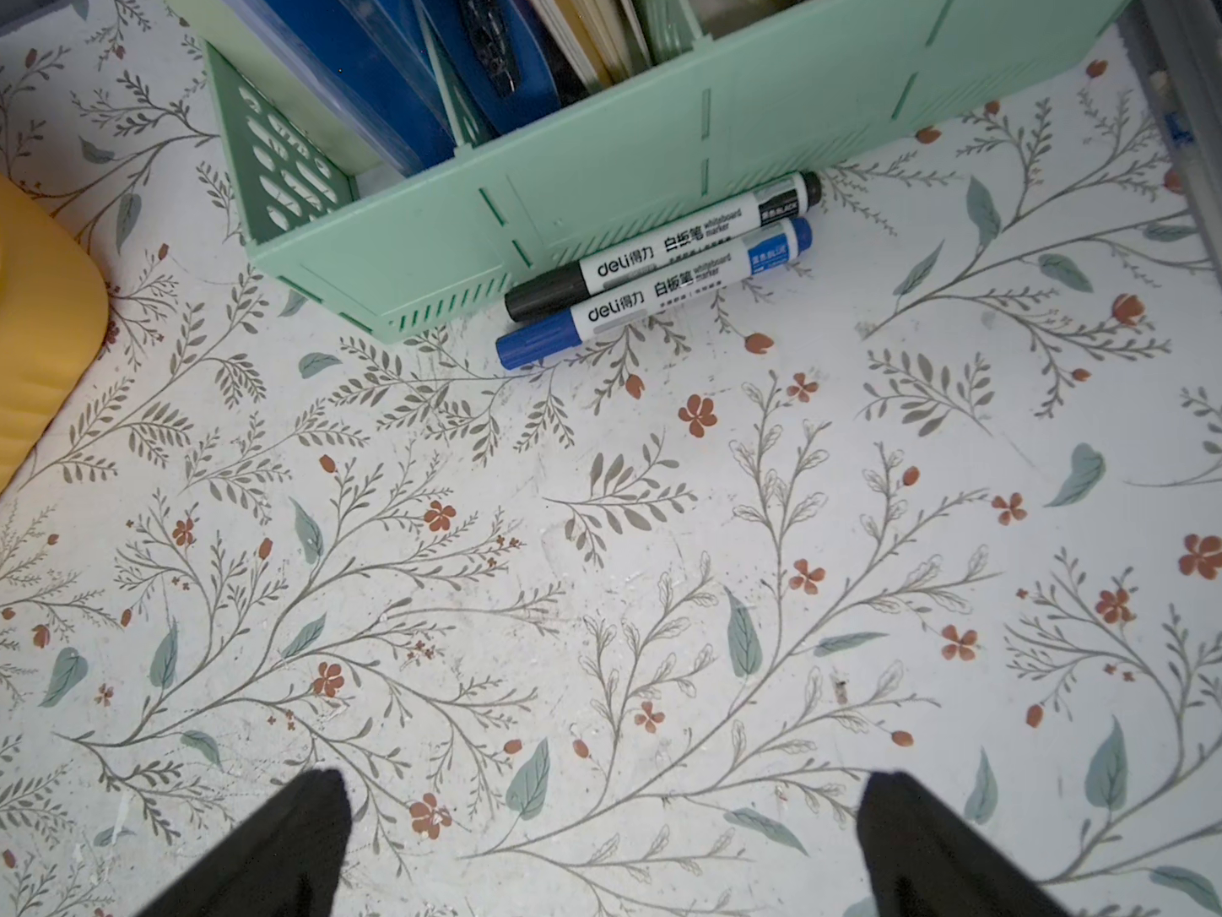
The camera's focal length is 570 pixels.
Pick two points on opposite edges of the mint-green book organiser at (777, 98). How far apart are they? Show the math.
Real span ≈ 33.1 cm
Edges: (240, 206), (1055, 72)
Span in the image = √((1055 − 240)² + (206 − 72)²) = 826 px
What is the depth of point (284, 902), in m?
0.079
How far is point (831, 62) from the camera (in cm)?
19.2
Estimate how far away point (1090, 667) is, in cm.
22.4
